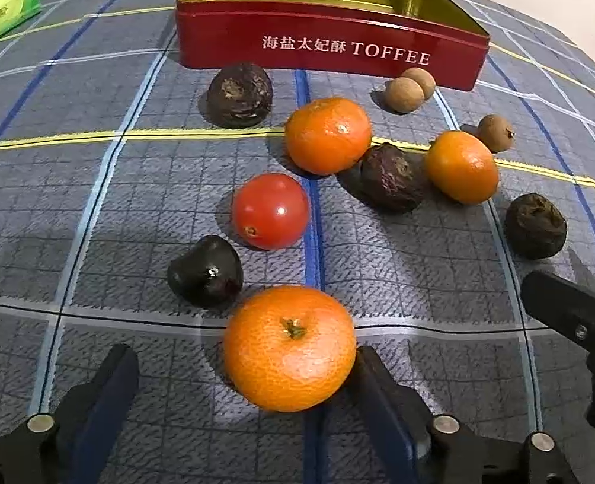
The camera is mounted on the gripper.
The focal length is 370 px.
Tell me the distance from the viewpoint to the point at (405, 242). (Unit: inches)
6.4 in.
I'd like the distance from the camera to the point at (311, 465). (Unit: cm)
10.8 cm.
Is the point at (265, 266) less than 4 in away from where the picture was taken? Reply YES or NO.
NO.
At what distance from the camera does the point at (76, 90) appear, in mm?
213 mm.
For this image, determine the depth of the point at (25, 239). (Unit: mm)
142 mm.
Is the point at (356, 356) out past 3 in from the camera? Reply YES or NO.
YES.
